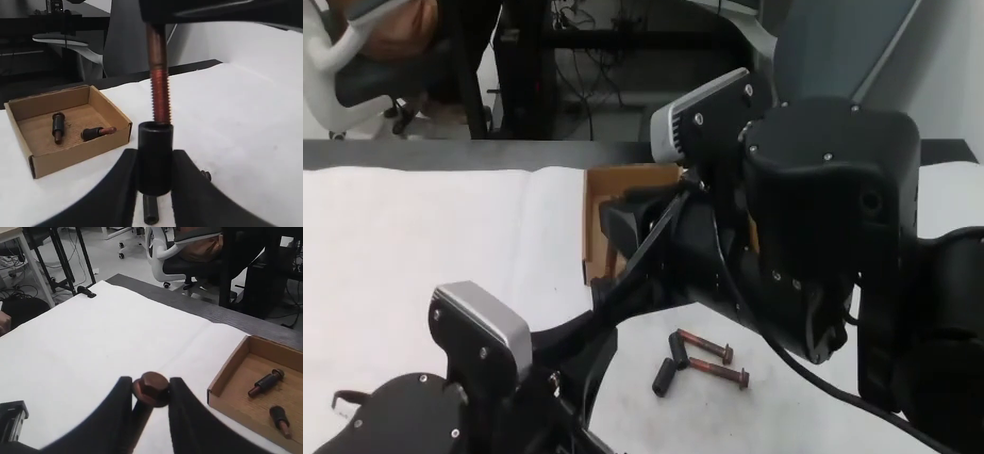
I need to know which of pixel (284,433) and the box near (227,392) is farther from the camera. box near (227,392)
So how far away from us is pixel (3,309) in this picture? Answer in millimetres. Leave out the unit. 1044
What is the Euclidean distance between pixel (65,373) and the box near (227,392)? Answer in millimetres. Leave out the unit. 313
